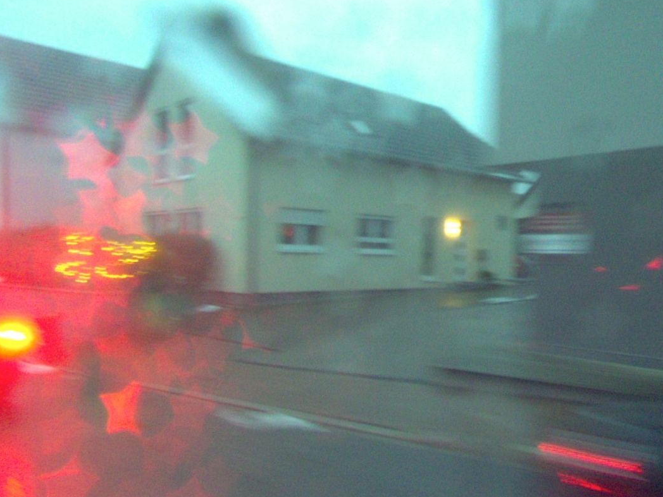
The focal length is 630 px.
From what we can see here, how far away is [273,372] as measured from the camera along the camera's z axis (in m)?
9.51

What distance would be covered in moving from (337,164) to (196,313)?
223 inches

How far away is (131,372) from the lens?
10.7 meters

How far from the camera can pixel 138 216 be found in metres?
20.7

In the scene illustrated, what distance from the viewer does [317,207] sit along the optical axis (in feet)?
57.8

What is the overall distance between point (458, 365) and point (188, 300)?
9.89 m

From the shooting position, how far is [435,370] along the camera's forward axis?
27.5 ft

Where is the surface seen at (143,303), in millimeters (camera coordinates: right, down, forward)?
(-4413, 1296, 15344)

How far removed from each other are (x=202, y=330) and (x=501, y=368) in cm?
855

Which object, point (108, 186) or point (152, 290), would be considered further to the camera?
point (108, 186)

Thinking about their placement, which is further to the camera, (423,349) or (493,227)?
(493,227)

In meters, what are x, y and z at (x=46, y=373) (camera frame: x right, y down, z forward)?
(-4.95, 2.14, 11.40)

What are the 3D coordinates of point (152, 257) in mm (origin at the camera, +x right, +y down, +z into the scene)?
(-4238, 233, 15428)

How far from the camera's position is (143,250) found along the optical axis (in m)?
15.3

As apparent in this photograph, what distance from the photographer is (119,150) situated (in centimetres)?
2165

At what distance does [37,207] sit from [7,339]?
1474cm

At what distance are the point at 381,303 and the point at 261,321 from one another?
373 centimetres

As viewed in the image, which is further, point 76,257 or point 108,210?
point 108,210

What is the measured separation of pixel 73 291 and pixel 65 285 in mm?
594

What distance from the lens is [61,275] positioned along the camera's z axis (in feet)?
50.8

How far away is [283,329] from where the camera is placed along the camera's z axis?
13152mm

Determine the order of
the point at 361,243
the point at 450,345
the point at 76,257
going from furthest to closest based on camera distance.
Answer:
the point at 361,243, the point at 76,257, the point at 450,345

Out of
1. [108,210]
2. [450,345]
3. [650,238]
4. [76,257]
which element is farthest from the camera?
[108,210]
